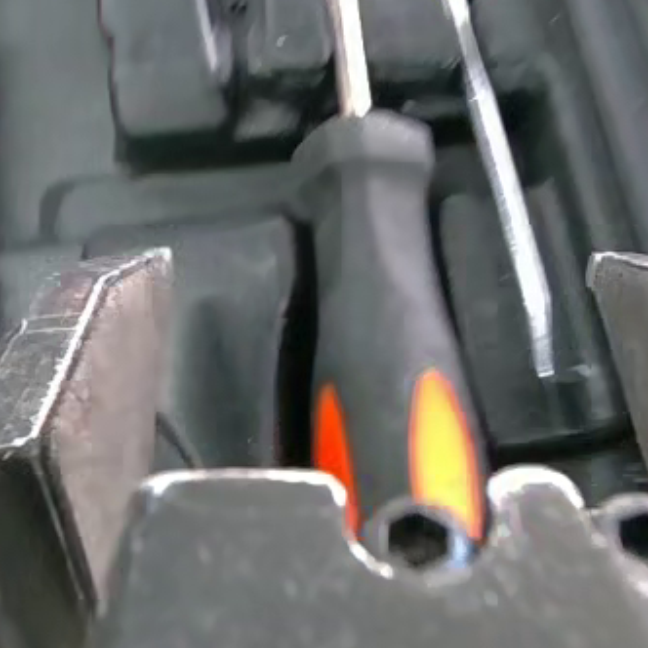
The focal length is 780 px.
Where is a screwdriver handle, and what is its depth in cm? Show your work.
Location: (395, 432)
Opposite edges: (317, 342), (448, 322)
Size in the image = sqrt((448 - 317)^2 + (342 - 322)^2) = 133 px
Actual size ≈ 2.0 cm
Depth = focal length * actual size / size in the image = 780 * 2.0 / 133 = 11.7 cm
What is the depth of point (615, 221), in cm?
12.8
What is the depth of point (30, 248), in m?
0.137
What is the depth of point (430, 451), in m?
0.106
